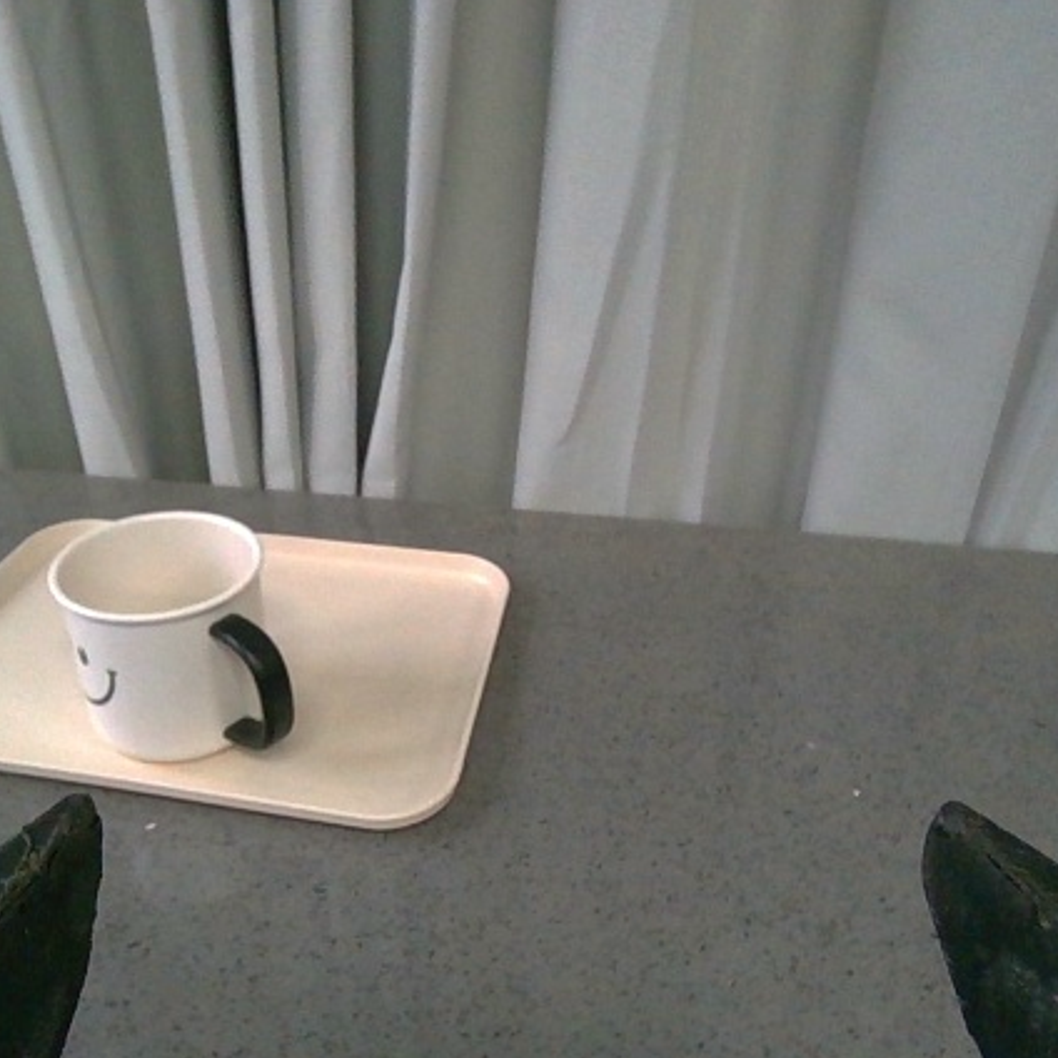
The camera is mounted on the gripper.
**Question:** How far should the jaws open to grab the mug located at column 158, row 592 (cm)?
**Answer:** 8.2

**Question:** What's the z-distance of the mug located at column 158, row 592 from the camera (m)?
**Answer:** 0.493

